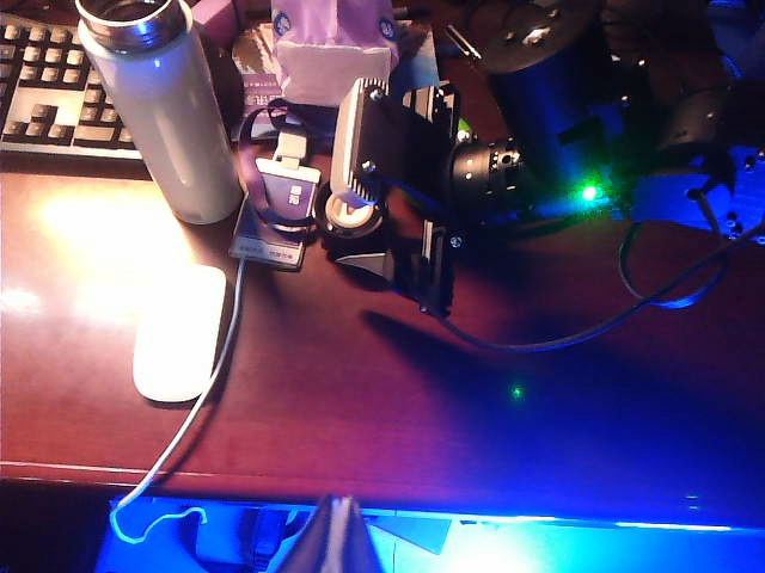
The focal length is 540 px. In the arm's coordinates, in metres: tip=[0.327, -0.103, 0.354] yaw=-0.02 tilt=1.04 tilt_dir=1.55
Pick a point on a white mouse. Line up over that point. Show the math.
White mouse: at (176, 339)
Where the gripper would land: below the picture
Error right in the picture ≈ -0.153 m
Error up in the picture ≈ 0.157 m
Picture right, in the arm's axes = (cos(yaw), sin(yaw)) = (cos(-0.02), sin(-0.02)) = (1.000, -0.020)
Picture up, in the arm's axes = (-sin(yaw), cos(yaw)) = (0.020, 1.000)
Move = error right × picture right + error up × picture up = -0.153 × (1.000, -0.020) + 0.157 × (0.020, 1.000) = (-0.150, 0.160) m
New position = tip + move = (0.327, -0.103) + (-0.150, 0.160) = (0.177, 0.057) m
Length of the move = √((-0.150)² + 0.160²) = 0.219 m
Lined up before the move (within 0.02 m)? 0.219 ≥ 0.02, so no
